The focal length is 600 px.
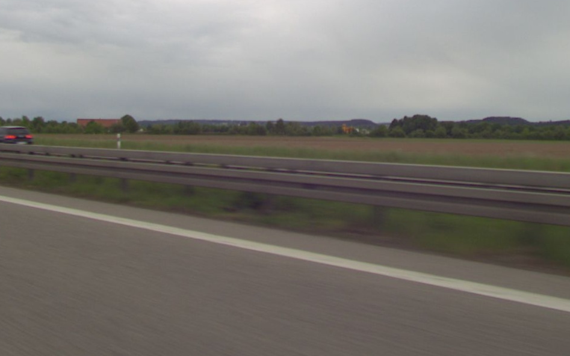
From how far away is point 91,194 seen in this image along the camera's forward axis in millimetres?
12000

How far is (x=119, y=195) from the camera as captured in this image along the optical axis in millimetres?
11333

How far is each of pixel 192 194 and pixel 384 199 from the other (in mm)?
4783

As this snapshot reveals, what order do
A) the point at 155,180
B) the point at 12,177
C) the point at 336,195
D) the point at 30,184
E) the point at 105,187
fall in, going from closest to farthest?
the point at 336,195 < the point at 155,180 < the point at 105,187 < the point at 30,184 < the point at 12,177

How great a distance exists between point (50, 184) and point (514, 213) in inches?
416

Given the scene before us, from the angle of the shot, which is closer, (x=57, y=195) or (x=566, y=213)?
(x=566, y=213)

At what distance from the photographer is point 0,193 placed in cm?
1288

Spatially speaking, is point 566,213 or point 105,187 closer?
point 566,213

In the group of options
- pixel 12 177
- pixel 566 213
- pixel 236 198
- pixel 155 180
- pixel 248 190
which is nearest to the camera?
pixel 566 213

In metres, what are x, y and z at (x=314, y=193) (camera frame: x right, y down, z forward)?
(0.40, 0.20, 8.17)

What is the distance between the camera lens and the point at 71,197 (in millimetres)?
11894

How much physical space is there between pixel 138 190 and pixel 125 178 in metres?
1.00

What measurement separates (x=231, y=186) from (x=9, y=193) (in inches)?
234

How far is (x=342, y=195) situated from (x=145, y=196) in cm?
511

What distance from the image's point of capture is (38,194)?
41.5 ft

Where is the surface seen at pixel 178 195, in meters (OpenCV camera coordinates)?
(-2.03, 0.30, 11.58)

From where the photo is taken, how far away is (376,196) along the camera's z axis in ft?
25.1

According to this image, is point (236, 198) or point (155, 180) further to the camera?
point (236, 198)

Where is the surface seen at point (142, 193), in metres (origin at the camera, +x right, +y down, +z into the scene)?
(-2.79, 0.29, 11.93)

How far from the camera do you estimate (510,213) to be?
21.2 feet

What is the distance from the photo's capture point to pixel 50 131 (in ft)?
108

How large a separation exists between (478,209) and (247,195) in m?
4.47

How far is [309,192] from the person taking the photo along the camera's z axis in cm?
837
